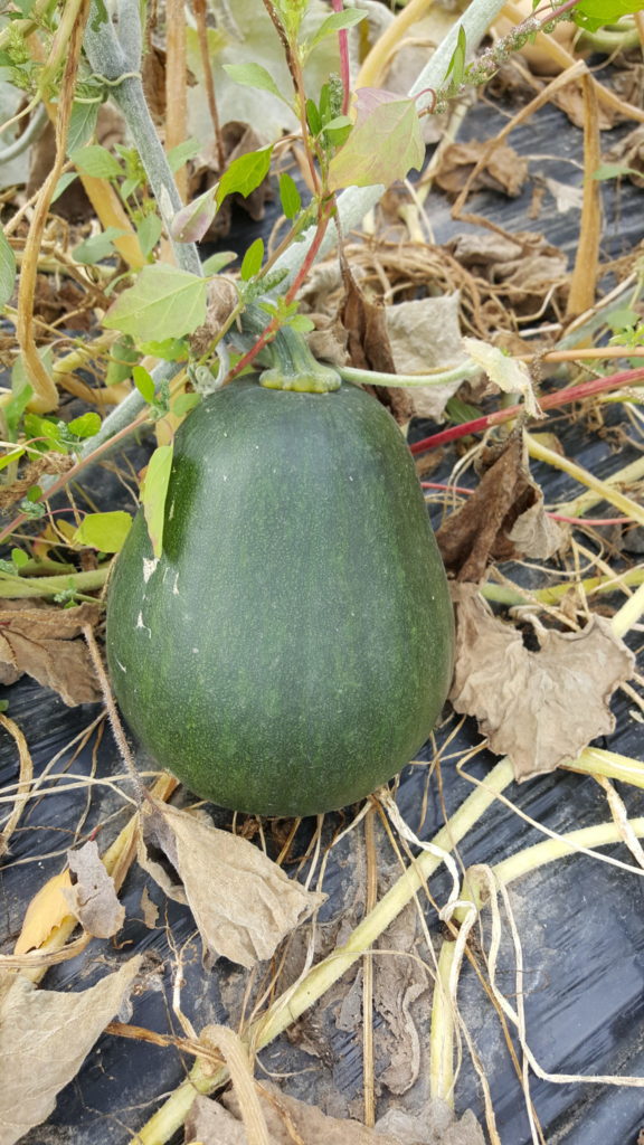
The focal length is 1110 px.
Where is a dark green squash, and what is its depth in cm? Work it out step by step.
Pixel: (285, 604)
Opposite edges: (268, 813), (300, 394)
Span in the image = sqrt((300 - 268)**2 + (813 - 394)**2) = 420 px
Actual span ~ 20.5 cm
Distance from the camera = focal length * actual span / span in the image = 1110 * 20.5 / 420 = 54.2 cm
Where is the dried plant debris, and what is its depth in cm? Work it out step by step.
Pixel: (536, 683)
Opposite edges: (457, 645), (613, 725)
Span in the image = sqrt((613 - 457)**2 + (725 - 645)**2) = 175 px
Actual span ~ 10.0 cm
Distance from the camera = focal length * actual span / span in the image = 1110 * 10.0 / 175 = 63.4 cm
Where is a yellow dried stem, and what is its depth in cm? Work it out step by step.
Pixel: (589, 210)
Opposite edges: (583, 312), (589, 76)
Span in the image = sqrt((589 - 583)**2 + (312 - 76)**2) = 236 px
Actual span ~ 16.7 cm
Distance from the camera = focal length * actual span / span in the image = 1110 * 16.7 / 236 = 78.5 cm
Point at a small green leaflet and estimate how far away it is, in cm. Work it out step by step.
Pixel: (155, 493)
Opposite edges: (154, 556), (159, 445)
Span in the image = sqrt((159 - 154)**2 + (556 - 445)**2) = 111 px
Actual span ~ 5.0 cm
Distance from the camera = focal length * actual span / span in the image = 1110 * 5.0 / 111 = 50.0 cm
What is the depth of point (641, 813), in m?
0.63
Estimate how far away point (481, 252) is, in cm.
89.9
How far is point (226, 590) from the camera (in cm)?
53.2
